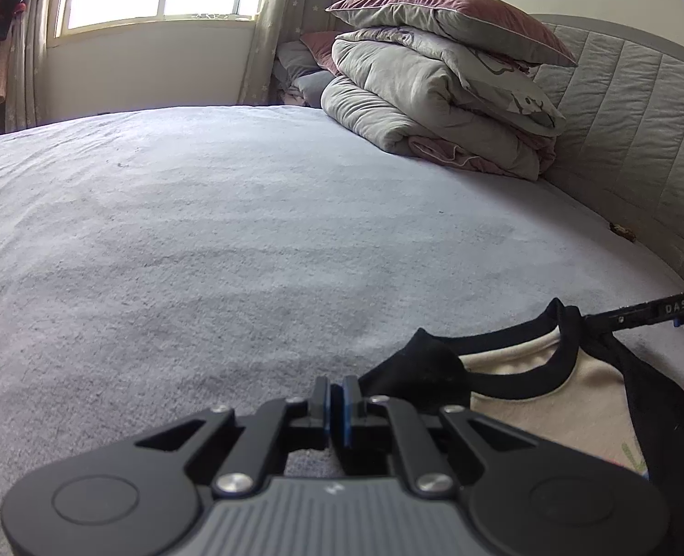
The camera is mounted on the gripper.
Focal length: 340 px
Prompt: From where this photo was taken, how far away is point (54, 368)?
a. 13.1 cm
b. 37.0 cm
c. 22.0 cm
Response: a

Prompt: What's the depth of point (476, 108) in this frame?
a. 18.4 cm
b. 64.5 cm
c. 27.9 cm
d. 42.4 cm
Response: b

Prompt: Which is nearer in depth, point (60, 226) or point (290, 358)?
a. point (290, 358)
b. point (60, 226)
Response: a

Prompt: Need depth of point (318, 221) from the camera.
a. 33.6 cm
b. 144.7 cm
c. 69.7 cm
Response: a

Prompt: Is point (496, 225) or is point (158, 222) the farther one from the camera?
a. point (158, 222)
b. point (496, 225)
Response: b

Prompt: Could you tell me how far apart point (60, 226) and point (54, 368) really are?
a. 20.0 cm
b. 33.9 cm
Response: a

